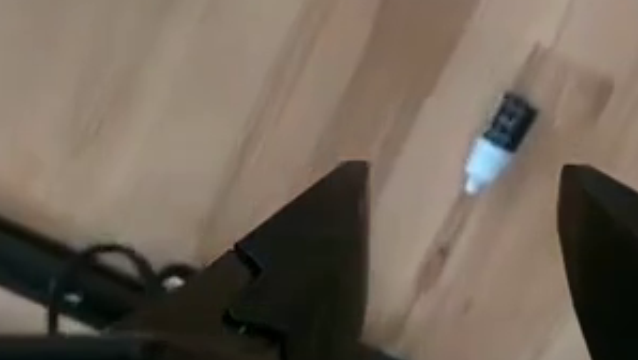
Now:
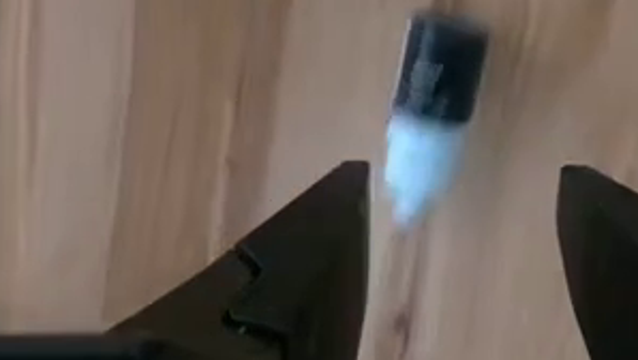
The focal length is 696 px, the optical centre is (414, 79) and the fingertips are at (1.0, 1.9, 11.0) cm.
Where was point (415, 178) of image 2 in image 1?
[481, 170]
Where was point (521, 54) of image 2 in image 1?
[549, 127]
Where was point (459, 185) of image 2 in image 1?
[500, 182]
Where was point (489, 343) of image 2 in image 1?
[485, 278]
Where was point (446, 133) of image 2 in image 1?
[502, 154]
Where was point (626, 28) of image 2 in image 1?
[602, 130]
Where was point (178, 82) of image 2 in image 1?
[373, 93]
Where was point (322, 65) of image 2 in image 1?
[449, 103]
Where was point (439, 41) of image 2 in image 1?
[515, 107]
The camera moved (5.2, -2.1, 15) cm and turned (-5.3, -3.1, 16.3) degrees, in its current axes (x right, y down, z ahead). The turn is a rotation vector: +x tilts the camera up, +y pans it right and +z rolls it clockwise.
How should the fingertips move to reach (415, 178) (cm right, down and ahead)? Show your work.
In image 1: (481, 170)
Lens distortion: small
Without the rotation = (481, 170) rotated by (5.3, 3.1, -16.3) degrees = (532, 79)
Parallax in x = 532 - 415 = 117 px
Pixels from centre = 532 - 414 = 118 px
Depth = (focal length * move right - pixels from centre * move ahead) / parallax = (696 * 5.2 - 118 * 15) / 117 = (3619.2 - 1770) / 117 = 1849.2 / 117 = 15.8 cm
Right of the camera = (x - centre x) * depth / focal length = (415 - 414) * 15.8 / 696 = 0.0 cm
Down from the camera = (y - centre y) * depth / focal length = (178 - 79) * 15.8 / 696 = 2.2 cm
From the fingertips = (right, down, depth) - fingertips = (0.0, 2.2, 15.8) - (1.0, 1.9, 11.0) = (-1.0, 0.3, 4.8) cm
If I closed now, would that point be between the fingertips? no
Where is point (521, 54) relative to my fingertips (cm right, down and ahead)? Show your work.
In image 1: (549, 127)
Lens distortion: small
Without the rotation = (549, 127) rotated by (5.3, 3.1, -16.3) degrees = (587, 18)
Parallax in x = 587 - 521 = 66 px
Pixels from centre = 587 - 414 = 173 px
Depth = (focal length * move right - pixels from centre * move ahead) / parallax = (696 * 5.2 - 173 * 15) / 66 = (3619.2 - 2595) / 66 = 1024.2 / 66 = 15.5 cm
Right of the camera = (x - centre x) * depth / focal length = (521 - 414) * 15.5 / 696 = 2.4 cm
Down from the camera = (y - centre y) * depth / focal length = (54 - 79) * 15.5 / 696 = -0.6 cm
From the fingertips = (right, down, depth) - fingertips = (2.4, -0.6, 15.5) - (1.0, 1.9, 11.0) = (1.4, -2.5, 4.5) cm
If I closed now, would that point be between the fingertips? no
